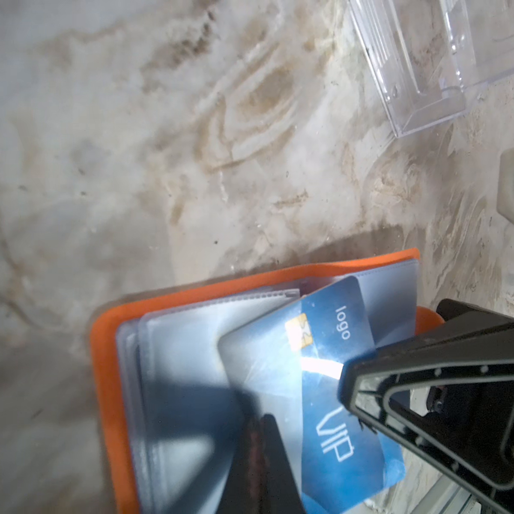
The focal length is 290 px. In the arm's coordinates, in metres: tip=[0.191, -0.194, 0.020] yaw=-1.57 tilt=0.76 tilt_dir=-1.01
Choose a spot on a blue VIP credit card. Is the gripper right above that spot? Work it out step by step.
Blue VIP credit card: pixel (338, 444)
Where the gripper would land: (233, 419)
Offset right in the picture: about 0.031 m
Offset up in the picture: about -0.012 m
Picture right, in the arm's axes = (cos(yaw), sin(yaw)) = (cos(-1.57), sin(-1.57)) = (0.001, -1.000)
Picture up, in the arm's axes = (-sin(yaw), cos(yaw)) = (1.000, 0.001)
Move = offset right * picture right + offset up * picture up = 0.031 * (0.001, -1.000) + (-0.012) * (1.000, 0.001) = (-0.012, -0.031) m
Target = tip + move = (0.191, -0.194) + (-0.012, -0.031) = (0.179, -0.225) m
Distance to move = sqrt((-0.012)^2 + (-0.031)^2) = 0.033 m
Lined up (within 0.02 m)? 0.033 >= 0.02, so no
